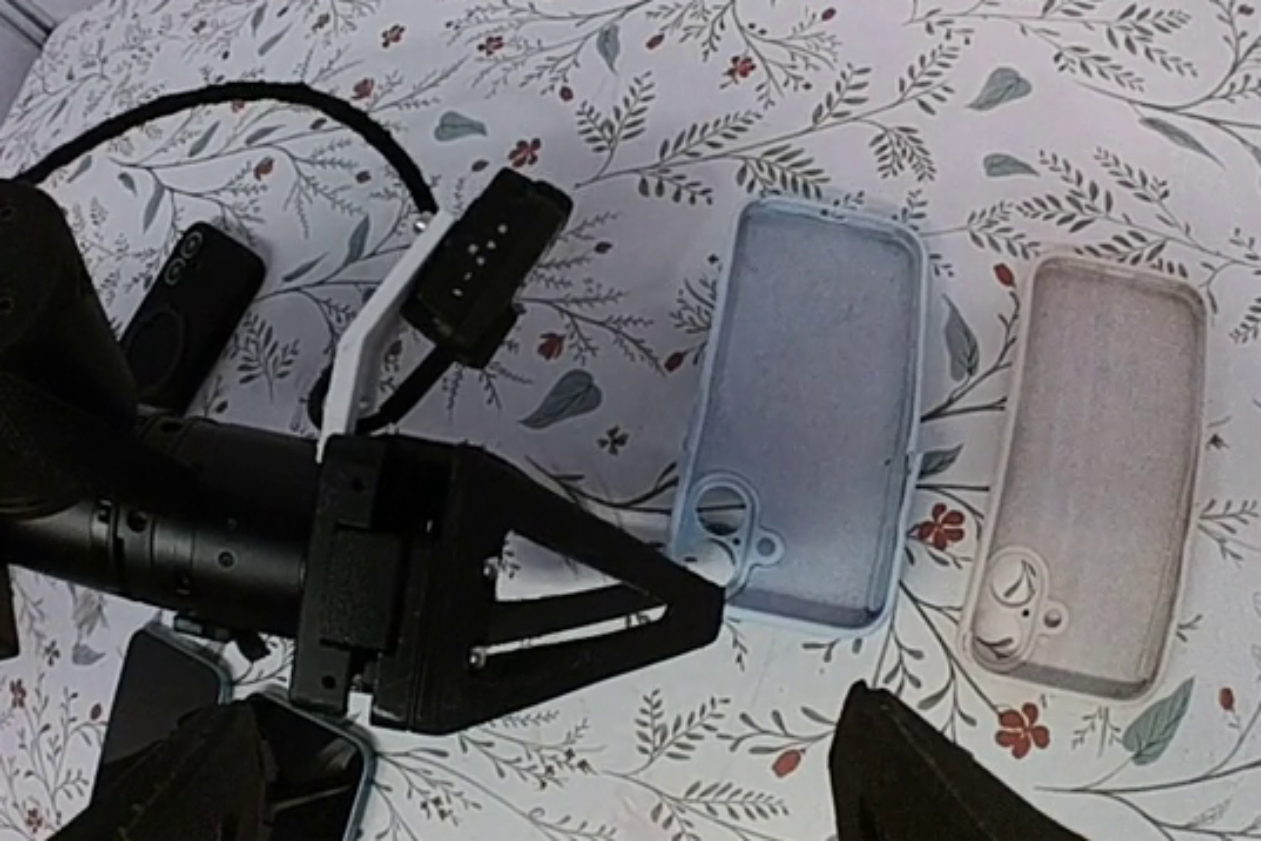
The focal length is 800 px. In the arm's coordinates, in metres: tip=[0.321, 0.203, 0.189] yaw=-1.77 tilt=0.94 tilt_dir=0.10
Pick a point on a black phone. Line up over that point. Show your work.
Black phone: at (325, 764)
Spot straight below the gripper: (747, 702)
Gap right in the picture ~ -0.167 m
Gap up in the picture ~ -0.025 m
Picture right, in the arm's axes = (cos(yaw), sin(yaw)) = (cos(-1.77), sin(-1.77)) = (-0.198, -0.980)
Picture up, in the arm's axes = (-sin(yaw), cos(yaw)) = (0.980, -0.198)
Move = gap right * picture right + gap up * picture up = -0.167 * (-0.198, -0.980) + (-0.025) * (0.980, -0.198) = (0.009, 0.169) m
Goal = tip + move = (0.321, 0.203) + (0.009, 0.169) = (0.330, 0.372) m
Distance to move = sqrt(0.009**2 + 0.169**2) = 0.169 m
Lined up before moving (within 0.02 m)? 0.169 >= 0.02, so no
